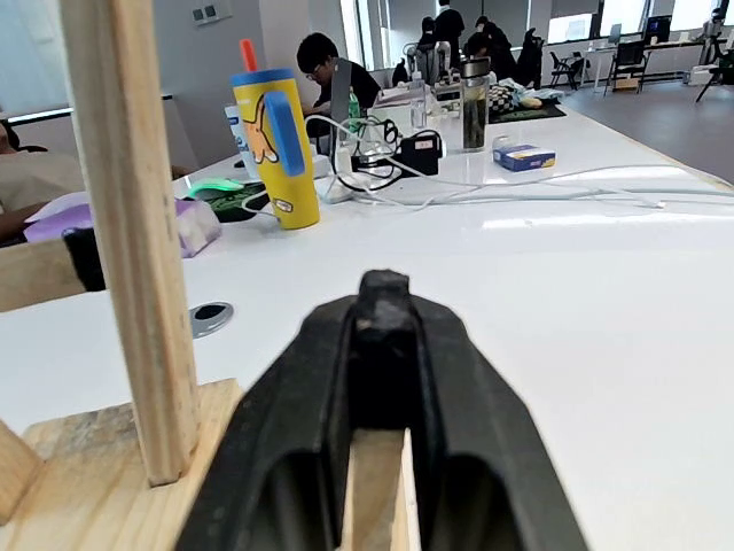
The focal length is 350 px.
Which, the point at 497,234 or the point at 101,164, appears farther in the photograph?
the point at 497,234

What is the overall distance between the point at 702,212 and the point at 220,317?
500 millimetres

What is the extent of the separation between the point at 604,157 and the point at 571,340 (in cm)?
46.8

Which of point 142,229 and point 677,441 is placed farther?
point 677,441

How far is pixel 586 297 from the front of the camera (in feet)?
0.903

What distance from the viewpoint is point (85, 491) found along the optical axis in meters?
0.163

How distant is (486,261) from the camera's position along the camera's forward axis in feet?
1.130

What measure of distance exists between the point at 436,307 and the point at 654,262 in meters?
0.321

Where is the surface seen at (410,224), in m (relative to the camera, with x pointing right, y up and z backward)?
(0.050, 0.088, -0.447)

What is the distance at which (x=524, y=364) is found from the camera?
22.8 cm

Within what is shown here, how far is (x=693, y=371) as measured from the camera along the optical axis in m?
0.205

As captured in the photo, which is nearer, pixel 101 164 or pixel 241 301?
pixel 101 164

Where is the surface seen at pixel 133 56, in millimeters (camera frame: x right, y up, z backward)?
(-78, 78, -114)

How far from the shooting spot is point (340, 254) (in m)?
0.402

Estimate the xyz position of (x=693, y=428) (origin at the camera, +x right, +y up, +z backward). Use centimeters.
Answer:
(16.6, -7.0, -17.7)

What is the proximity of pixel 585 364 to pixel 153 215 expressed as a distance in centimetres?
24.8

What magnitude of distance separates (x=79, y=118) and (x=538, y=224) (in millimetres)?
402

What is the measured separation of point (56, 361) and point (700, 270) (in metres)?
0.543

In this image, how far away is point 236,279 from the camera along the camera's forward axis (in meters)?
0.380

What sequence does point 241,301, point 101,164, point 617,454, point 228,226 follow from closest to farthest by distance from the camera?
point 101,164
point 617,454
point 241,301
point 228,226

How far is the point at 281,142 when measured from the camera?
45.0 centimetres

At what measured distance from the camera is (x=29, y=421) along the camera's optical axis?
23.9 cm

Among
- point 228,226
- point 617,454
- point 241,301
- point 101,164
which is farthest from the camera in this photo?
point 228,226
